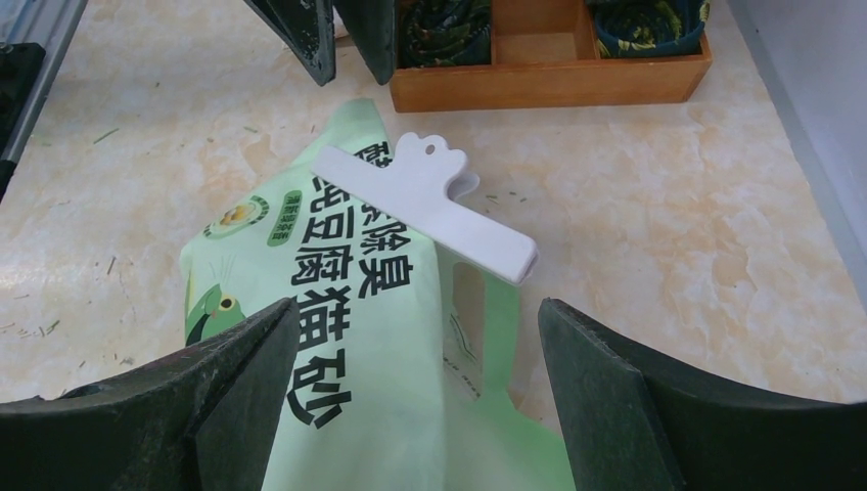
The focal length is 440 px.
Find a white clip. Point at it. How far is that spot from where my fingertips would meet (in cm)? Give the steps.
Where the fingertips would meet: at (421, 309), depth ≈ 14.9 cm
White clip: at (410, 189), depth ≈ 21.6 cm
Ahead = object depth - fingertip depth = 21.6 - 14.9 = 6.7 cm
Right of the fingertips ≈ -0.7 cm
Down from the fingertips ≈ -4.9 cm
Straight-line distance = √(ahead² + right² + down²) = √(6.7² + (-0.7)² + (-4.9)²) = 8.3 cm
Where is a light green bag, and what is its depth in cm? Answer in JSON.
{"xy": [390, 427], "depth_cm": 14.5}
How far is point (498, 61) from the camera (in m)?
0.421
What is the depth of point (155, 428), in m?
0.071
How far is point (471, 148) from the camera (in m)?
0.388
